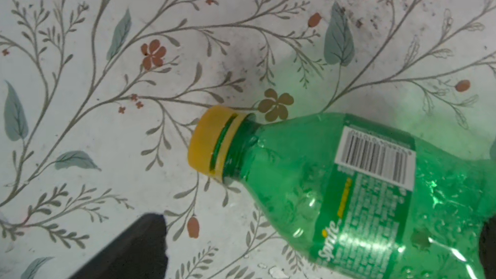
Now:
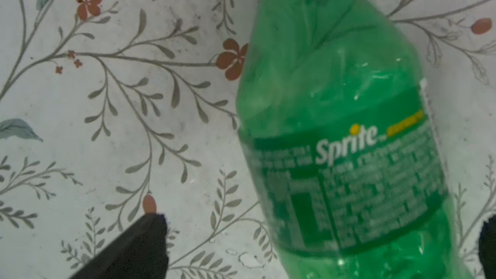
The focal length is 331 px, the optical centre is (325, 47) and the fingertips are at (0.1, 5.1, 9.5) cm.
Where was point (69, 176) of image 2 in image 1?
[123, 201]
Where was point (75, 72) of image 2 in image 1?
[136, 112]
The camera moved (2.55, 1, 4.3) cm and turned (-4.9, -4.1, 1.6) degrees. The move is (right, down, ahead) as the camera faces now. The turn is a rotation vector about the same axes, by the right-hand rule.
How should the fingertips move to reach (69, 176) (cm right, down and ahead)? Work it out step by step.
Match in image 1: (123, 201)
Lens distortion: small
Without the rotation = (123, 201) rotated by (4.9, 4.1, -1.6) degrees = (164, 167)
Shift in x = 164 − 69 = 95 px
Pixels from centre = 164 − 325 = -161 px
Depth = (focal length × move right − pixels from centre × move ahead) / shift = (331 × 2.55 − (-161) × 4.3) / 95 = (844.05 − (-692.3)) / 95 = 1536.35 / 95 = 16.2 cm
Right of the camera ≈ -12.6 cm
Down from the camera ≈ 5.9 cm
Offset = (right, down, depth) − fingertips = (-12.6, 5.9, 16.2) − (0.1, 5.1, 9.5) = (-12.7, 0.8, 6.7) cm
Would the fingertips close on that exact spot? no
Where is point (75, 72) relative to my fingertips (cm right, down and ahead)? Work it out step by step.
Match in image 1: (136, 112)
Lens distortion: small
Without the rotation = (136, 112) rotated by (4.9, 4.1, -1.6) degrees = (170, 86)
Shift in x = 170 − 75 = 95 px
Pixels from centre = 170 − 325 = -155 px
Depth = (focal length × move right − pixels from centre × move ahead) / shift = (331 × 2.55 − (-155) × 4.3) / 95 = (844.05 − (-666.5)) / 95 = 1510.55 / 95 = 15.9 cm
Right of the camera = (x − centre x) × depth / focal length = (75 − 325) × 15.9 / 331 = -12.0 cm
Down from the camera = (y − centre y) × depth / focal length = (72 − 47) × 15.9 / 331 = 1.2 cm
Offset = (right, down, depth) − fingertips = (-12.0, 1.2, 15.9) − (0.1, 5.1, 9.5) = (-12.1, -3.9, 6.4) cm
Would the fingertips close on that exact spot? no
